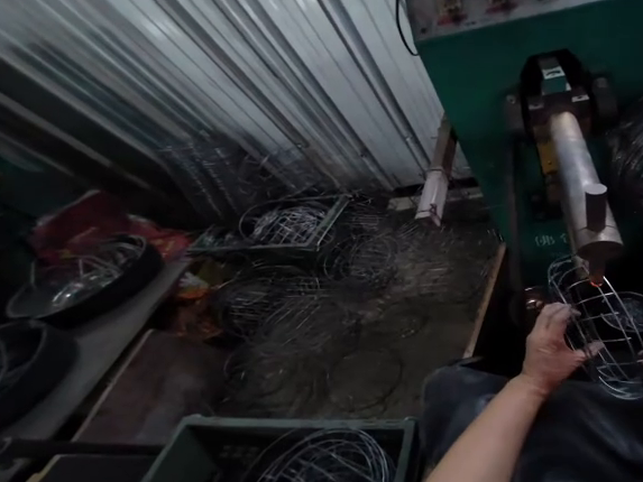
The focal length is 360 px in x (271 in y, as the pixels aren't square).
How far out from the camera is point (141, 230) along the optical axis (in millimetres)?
2054

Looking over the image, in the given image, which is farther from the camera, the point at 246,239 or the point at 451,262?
the point at 246,239

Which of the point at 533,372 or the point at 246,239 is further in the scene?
the point at 246,239

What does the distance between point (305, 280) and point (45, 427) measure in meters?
0.71

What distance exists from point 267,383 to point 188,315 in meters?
0.55

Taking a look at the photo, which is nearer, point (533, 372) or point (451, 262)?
point (533, 372)

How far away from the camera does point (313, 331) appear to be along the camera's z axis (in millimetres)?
1350

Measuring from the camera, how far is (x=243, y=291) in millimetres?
1560

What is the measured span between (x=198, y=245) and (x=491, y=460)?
1600 mm

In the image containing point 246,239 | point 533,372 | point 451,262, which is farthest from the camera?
point 246,239

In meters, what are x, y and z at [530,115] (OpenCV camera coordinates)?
(0.273, -0.237, 0.427)

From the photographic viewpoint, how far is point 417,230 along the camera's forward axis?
4.690ft

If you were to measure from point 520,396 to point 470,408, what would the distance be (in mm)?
155

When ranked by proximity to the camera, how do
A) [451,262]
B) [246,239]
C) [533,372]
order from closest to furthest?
[533,372]
[451,262]
[246,239]

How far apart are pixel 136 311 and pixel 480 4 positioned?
5.017 ft

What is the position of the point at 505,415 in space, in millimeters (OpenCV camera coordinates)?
(186, 253, 348)

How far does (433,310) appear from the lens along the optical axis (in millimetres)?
1264

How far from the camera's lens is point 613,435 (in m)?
0.36

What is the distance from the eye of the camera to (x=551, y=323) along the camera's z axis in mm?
378

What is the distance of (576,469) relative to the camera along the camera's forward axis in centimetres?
35.6

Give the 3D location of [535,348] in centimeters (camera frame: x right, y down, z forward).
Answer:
(25.0, 18.2, 38.7)

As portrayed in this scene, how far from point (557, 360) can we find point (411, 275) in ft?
3.31

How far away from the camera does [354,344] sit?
1.27 metres
